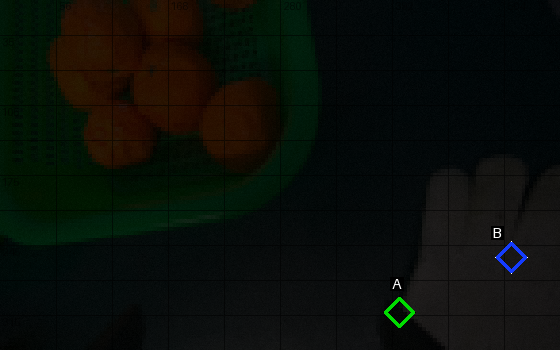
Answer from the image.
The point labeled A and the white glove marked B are 17.1 cm apart.
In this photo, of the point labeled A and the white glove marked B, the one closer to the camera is the point labeled A.
